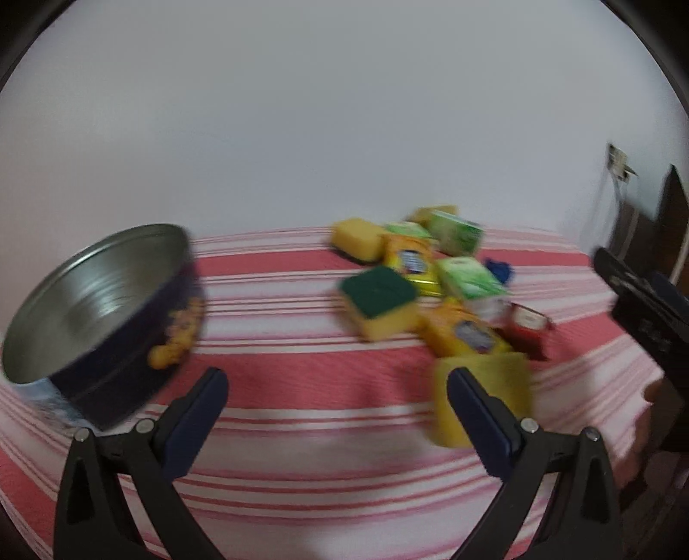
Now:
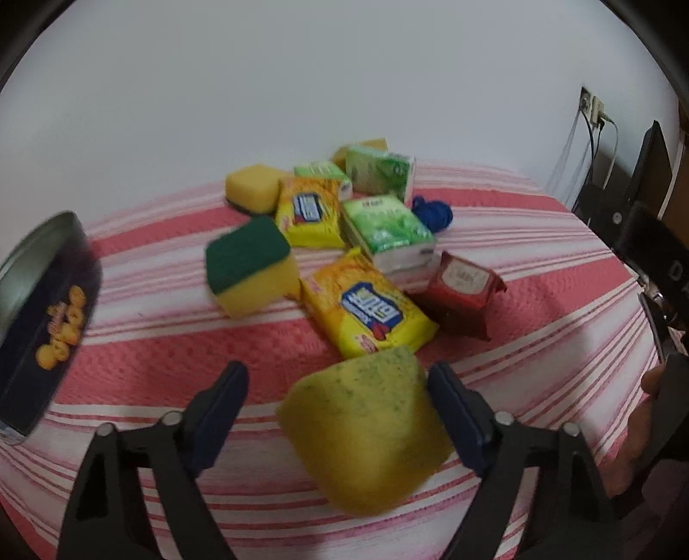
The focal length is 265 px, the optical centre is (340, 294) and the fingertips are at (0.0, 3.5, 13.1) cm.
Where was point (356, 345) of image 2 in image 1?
[470, 362]
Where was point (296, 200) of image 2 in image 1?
[401, 254]
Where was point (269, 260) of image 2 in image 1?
[405, 299]
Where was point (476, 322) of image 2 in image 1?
[540, 348]
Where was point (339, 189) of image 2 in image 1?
[432, 248]
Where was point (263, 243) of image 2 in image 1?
[397, 285]
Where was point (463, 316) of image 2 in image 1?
[531, 344]
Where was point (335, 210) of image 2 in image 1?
[433, 265]
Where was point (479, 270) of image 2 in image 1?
[537, 314]
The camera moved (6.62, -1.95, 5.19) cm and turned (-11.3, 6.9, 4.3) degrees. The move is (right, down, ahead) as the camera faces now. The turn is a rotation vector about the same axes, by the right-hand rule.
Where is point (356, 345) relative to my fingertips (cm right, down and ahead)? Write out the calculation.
Match in image 1: (470, 362)
Lens distortion: too large to triangulate
Depth ≈ 13.8 cm
Right of the camera = (x − centre x) × depth ÷ focal length = (356 − 340) × 13.8 ÷ 265 = 0.8 cm
Down from the camera = (y − centre y) × depth ÷ focal length = (345 − 294) × 13.8 ÷ 265 = 2.7 cm
Offset = (right, down, depth) − fingertips = (0.8, 2.7, 13.8) − (0.0, 3.5, 13.1) = (0.8, -0.8, 0.7) cm
Would the fingertips close on that exact spot? maybe
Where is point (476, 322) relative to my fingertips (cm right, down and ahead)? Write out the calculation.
Match in image 1: (540, 348)
Lens distortion: too large to triangulate
Depth ≈ 14.7 cm
Right of the camera ≈ 8.4 cm
Down from the camera ≈ 1.7 cm
Offset = (right, down, depth) − fingertips = (8.4, 1.7, 14.7) − (0.0, 3.5, 13.1) = (8.4, -1.8, 1.6) cm
Would the fingertips close on that exact spot? no
